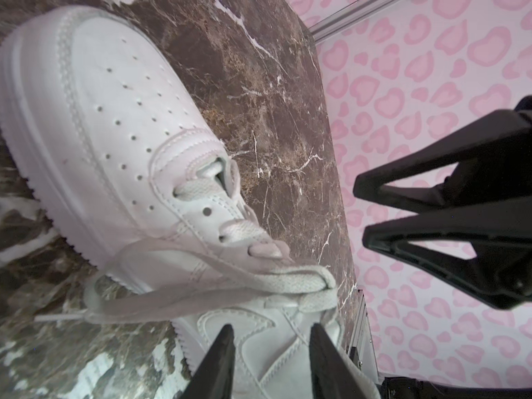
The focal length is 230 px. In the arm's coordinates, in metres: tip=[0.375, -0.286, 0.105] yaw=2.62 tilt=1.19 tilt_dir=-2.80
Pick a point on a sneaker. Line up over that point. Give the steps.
Sneaker: at (126, 164)
Going straight down, the gripper lands at: (200, 329)
Gap right in the picture ≈ -0.047 m
Gap up in the picture ≈ 0.063 m
Picture right, in the arm's axes = (cos(yaw), sin(yaw)) = (cos(2.62), sin(2.62)) = (-0.867, 0.498)
Picture up, in the arm's axes = (-sin(yaw), cos(yaw)) = (-0.498, -0.867)
Move = gap right × picture right + gap up × picture up = -0.047 × (-0.867, 0.498) + 0.063 × (-0.498, -0.867) = (0.009, -0.078) m
New position = tip + move = (0.375, -0.286) + (0.009, -0.078) = (0.384, -0.364) m
Length of the move = √(0.009² + (-0.078)²) = 0.079 m
Lined up before moving (within 0.02 m)? 0.079 ≥ 0.02, so no
